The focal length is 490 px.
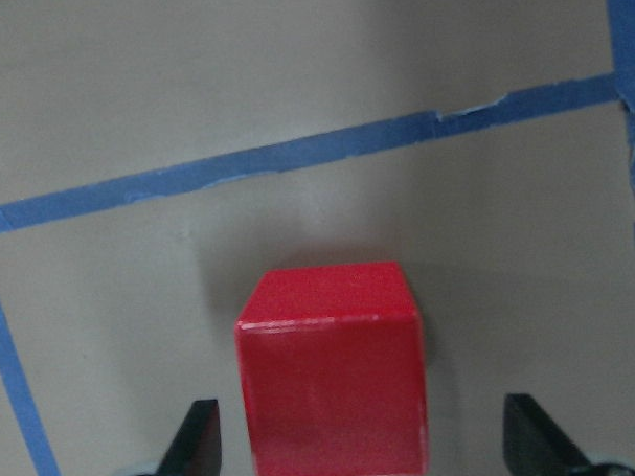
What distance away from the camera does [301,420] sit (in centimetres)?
13.1

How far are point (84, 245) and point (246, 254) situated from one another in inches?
2.34

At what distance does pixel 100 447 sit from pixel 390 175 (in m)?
0.157

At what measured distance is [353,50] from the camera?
15.8 cm

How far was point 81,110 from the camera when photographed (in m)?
0.167

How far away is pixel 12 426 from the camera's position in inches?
7.71

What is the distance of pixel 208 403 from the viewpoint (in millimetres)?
142

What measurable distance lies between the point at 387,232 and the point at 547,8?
0.286ft

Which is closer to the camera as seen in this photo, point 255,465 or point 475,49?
point 255,465

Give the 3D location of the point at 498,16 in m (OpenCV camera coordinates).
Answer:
(0.057, -0.070, 0.153)

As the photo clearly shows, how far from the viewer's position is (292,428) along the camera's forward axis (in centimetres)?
13.1

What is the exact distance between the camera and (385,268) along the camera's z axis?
6.46 inches

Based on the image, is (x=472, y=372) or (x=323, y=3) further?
(x=472, y=372)

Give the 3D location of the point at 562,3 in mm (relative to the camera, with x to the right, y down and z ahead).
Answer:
(77, -74, 151)

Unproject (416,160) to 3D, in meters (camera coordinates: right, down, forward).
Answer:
(0.034, -0.026, 0.164)

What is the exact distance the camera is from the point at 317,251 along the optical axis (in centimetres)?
17.3

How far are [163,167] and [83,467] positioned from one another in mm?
128

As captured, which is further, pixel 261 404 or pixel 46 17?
pixel 46 17

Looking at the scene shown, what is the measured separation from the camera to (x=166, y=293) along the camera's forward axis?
0.180m

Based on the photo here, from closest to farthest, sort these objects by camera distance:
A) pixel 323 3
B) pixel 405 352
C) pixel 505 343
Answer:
pixel 405 352 < pixel 323 3 < pixel 505 343

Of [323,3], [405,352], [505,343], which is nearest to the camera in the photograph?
[405,352]

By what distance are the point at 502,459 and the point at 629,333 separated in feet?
0.220
